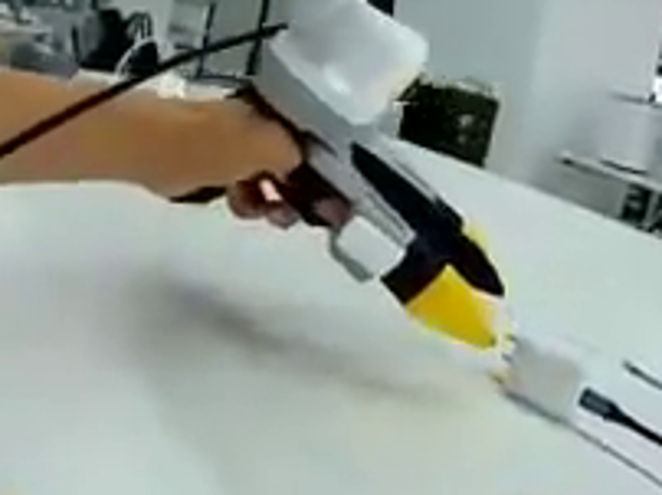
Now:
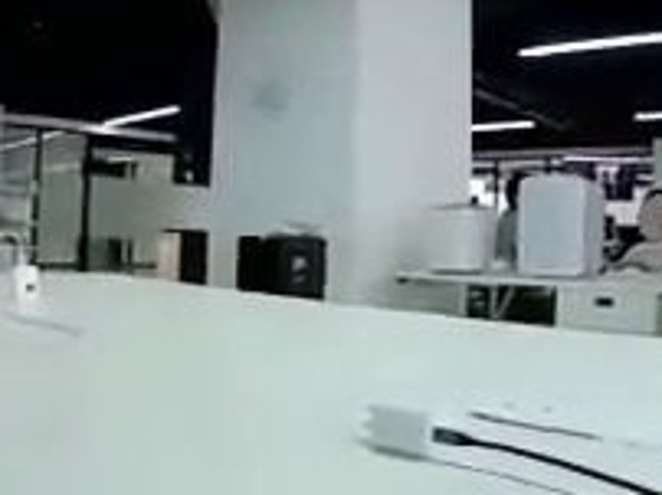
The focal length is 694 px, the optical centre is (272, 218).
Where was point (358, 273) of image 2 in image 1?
[524, 144]
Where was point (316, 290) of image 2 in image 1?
[478, 154]
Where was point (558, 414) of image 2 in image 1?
out of view
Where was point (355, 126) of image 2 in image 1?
out of view
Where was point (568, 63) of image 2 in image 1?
out of view
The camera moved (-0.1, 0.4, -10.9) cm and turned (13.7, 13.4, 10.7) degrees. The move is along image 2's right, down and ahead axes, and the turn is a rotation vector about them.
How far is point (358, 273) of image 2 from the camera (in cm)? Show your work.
Match in image 1: (524, 144)
Lens distortion: too large to triangulate
Depth ≈ 317.1 cm
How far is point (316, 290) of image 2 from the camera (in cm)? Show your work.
Match in image 1: (478, 154)
Lens distortion: too large to triangulate
Depth ≈ 313.0 cm
